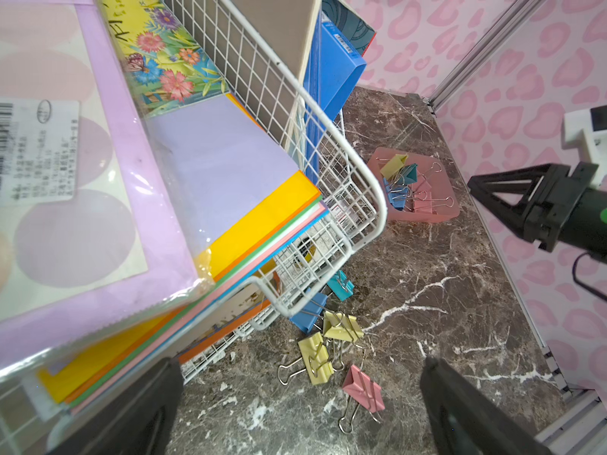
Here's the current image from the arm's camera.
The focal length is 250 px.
farther-by pixel [493, 378] vs pixel [365, 388] ... 0.106m
camera depth of pixel [268, 72] ... 0.150m
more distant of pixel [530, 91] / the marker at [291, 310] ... can't see any marker
